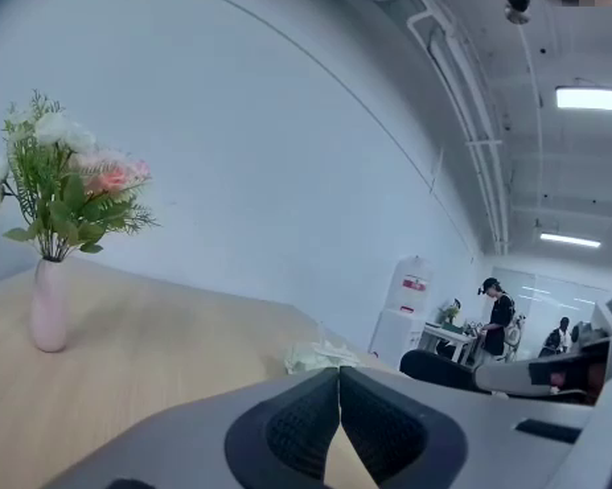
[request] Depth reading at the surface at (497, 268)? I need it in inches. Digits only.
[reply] 129.8
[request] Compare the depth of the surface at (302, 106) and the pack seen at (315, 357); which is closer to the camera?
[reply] pack seen at (315, 357)
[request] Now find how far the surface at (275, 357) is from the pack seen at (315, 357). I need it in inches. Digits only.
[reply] 5.0
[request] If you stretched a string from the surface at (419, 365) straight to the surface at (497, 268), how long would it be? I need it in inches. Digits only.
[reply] 184.8
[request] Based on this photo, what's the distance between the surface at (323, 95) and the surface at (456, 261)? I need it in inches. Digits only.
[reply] 107.2
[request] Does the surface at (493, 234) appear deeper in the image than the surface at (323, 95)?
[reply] yes
